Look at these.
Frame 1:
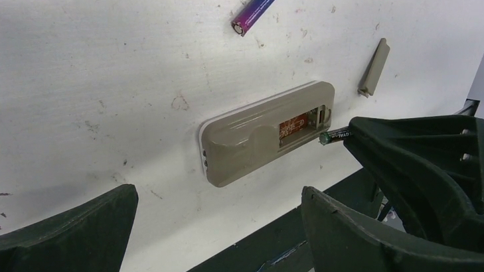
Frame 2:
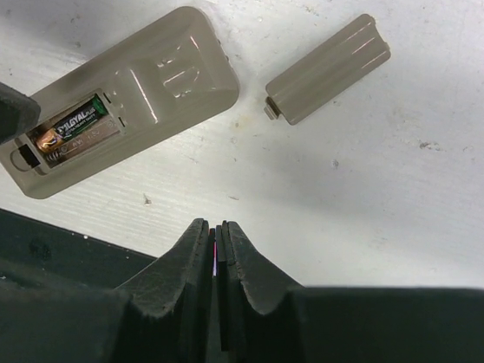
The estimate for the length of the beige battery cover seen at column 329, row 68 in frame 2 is 6.1 centimetres.
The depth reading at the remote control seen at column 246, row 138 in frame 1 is 20.0 centimetres.
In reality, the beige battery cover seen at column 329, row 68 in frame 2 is 2.3 centimetres wide.
